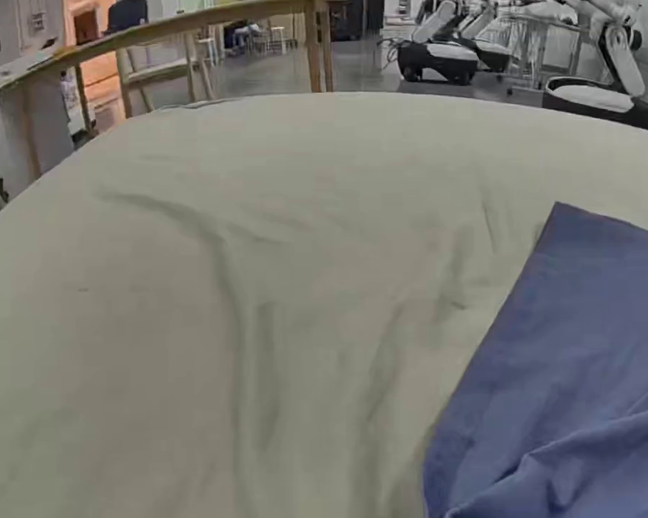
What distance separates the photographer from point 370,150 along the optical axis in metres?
0.571

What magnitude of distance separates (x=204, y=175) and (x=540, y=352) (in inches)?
19.04

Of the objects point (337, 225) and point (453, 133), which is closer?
point (337, 225)

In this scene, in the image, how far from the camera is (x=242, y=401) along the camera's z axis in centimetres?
23.1

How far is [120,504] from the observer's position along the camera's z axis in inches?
7.28

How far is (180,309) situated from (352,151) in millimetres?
356

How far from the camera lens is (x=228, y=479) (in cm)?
18.9

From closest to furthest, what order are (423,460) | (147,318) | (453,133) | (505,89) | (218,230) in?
(423,460)
(147,318)
(218,230)
(453,133)
(505,89)

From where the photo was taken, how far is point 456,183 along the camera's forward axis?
0.459 meters

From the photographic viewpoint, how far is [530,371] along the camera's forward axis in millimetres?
212

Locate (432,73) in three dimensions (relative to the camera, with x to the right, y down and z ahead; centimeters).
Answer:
(84.1, -168.2, 335.3)

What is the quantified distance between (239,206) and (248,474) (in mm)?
315

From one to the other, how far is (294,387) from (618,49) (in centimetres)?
269.5

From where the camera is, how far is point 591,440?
0.141 m

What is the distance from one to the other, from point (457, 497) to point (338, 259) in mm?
222

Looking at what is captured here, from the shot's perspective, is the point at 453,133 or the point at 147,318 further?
the point at 453,133

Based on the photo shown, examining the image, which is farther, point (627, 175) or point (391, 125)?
point (391, 125)

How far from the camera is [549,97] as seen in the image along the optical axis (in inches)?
84.61

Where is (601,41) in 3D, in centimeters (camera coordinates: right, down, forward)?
(152.5, -146.3, 190.5)

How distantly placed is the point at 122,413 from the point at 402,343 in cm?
19.0

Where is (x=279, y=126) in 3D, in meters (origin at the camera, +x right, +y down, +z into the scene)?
(-0.089, -0.239, 0.727)

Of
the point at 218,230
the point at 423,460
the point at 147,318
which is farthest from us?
the point at 218,230

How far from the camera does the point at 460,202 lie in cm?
41.8
